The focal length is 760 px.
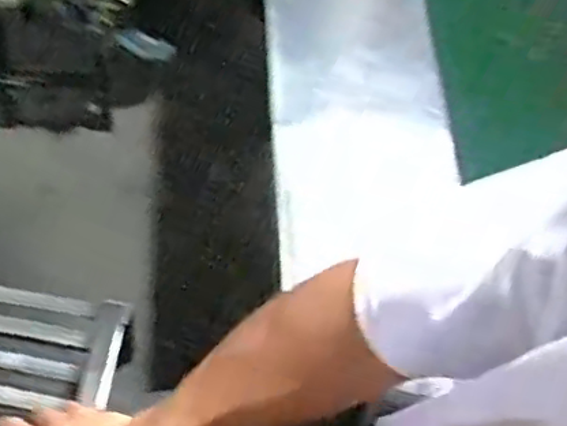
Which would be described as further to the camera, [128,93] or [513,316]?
[128,93]

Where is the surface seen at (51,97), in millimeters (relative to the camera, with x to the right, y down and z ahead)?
(-536, -266, 1700)

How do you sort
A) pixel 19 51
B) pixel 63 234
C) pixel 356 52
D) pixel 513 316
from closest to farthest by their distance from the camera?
pixel 513 316 < pixel 356 52 < pixel 19 51 < pixel 63 234

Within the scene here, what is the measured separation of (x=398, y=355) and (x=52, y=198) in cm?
155.7

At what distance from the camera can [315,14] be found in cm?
107.5

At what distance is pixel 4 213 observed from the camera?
183.7cm

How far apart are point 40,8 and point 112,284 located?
0.818m

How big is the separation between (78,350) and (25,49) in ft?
2.365

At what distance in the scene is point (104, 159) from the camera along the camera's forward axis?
6.035ft

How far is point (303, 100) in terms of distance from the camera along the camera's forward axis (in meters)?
1.118

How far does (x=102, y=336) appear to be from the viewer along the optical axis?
4.143ft

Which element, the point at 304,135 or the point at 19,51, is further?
the point at 19,51

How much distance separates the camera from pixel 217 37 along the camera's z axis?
64.31 inches

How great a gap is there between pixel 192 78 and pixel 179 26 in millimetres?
146

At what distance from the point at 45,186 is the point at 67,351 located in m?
0.699

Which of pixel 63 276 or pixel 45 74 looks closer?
pixel 45 74

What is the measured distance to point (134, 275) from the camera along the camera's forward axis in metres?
2.029

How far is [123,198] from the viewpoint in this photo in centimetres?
191.5

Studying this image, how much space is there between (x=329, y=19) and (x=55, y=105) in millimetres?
856

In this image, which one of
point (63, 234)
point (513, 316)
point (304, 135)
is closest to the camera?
point (513, 316)

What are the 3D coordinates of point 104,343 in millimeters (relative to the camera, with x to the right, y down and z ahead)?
(-301, 219, 1262)

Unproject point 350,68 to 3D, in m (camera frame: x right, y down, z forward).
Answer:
(0.091, -0.199, 1.064)

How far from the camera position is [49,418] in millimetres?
654
